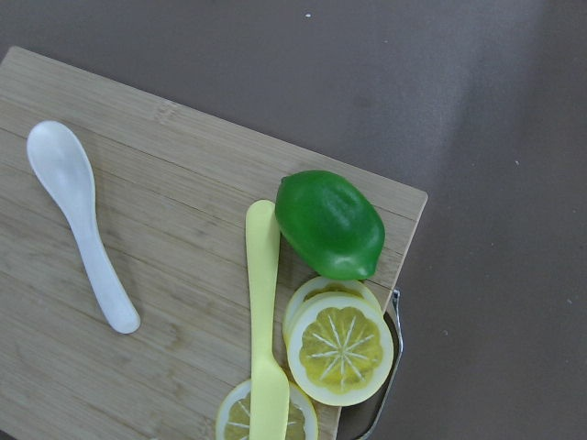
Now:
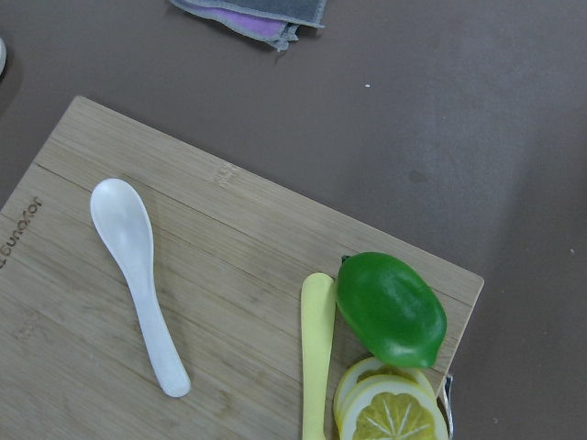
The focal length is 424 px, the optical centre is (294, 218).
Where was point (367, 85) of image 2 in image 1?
[308, 15]
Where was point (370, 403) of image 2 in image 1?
[315, 320]
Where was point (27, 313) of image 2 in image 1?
out of view
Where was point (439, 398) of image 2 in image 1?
[387, 312]
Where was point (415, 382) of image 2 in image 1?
[361, 297]
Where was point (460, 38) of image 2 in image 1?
out of view
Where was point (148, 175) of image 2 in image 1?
[87, 119]
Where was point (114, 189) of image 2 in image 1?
[50, 131]
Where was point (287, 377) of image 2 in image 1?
[236, 304]
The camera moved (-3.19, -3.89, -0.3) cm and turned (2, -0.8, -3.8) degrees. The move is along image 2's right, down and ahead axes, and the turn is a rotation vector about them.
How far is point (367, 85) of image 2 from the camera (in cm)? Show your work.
In image 1: (308, 15)
Lens distortion: small
Corrected for the turn = (308, 15) rotated by (-2, 0.8, 3.8) degrees = (326, 34)
Parallax in y = 34 - 85 = -51 px
Pixels from centre = 34 - 218 = -184 px
Depth = (focal length * move down - pixels from centre * move ahead) / parallax = (424 * (-3.89) - (-184) * (-0.3)) / (-51) = (-1649.36 - 55.2) / (-51) = -1704.56 / (-51) = 33.4 cm
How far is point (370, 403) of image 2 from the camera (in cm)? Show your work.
In image 1: (315, 320)
Lens distortion: small
Corrected for the turn = (315, 320) rotated by (-2, 0.8, 3.8) degrees = (314, 337)
Parallax in y = 337 - 403 = -66 px
Pixels from centre = 337 - 218 = 119 px
Depth = (focal length * move down - pixels from centre * move ahead) / parallax = (424 * (-3.89) - 119 * (-0.3)) / (-66) = (-1649.36 - (-35.7)) / (-66) = -1613.66 / (-66) = 24.4 cm
